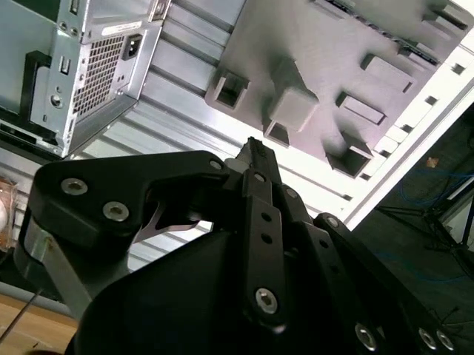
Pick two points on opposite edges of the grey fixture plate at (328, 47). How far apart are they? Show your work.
True size ≈ 21.6 cm
Opposite edges: (231, 36), (396, 119)
Size in pixels = √((396 - 231)² + (119 - 36)²) = 185 px
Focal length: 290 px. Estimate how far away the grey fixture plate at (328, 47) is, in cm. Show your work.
Depth = focal length · true size / size in pixels = 290 · 21.6 / 185 = 33.9 cm
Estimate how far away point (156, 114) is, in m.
0.37
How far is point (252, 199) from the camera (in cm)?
10.2
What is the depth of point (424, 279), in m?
1.59
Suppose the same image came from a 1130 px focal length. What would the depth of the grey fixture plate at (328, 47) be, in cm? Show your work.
Depth = focal length · true size / size in pixels = 1130 · 21.6 / 185 = 131.9 cm
